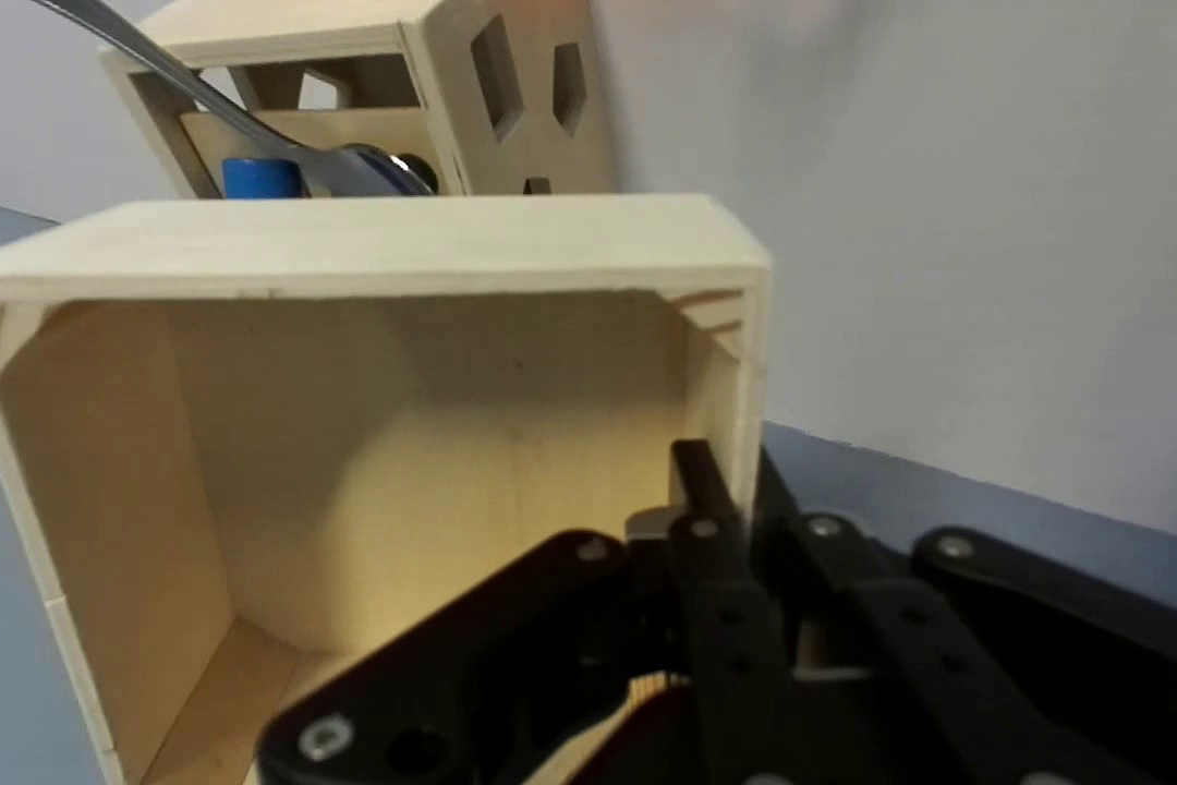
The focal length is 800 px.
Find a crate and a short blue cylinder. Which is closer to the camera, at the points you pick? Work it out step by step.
Crate: at (320, 394), depth ≈ 20.4 cm
Short blue cylinder: at (257, 178), depth ≈ 31.6 cm
Depths: 20.4 < 31.6
Closer to the camera: crate
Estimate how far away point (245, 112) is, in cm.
29.5
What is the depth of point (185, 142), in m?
0.32
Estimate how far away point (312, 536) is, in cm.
22.1
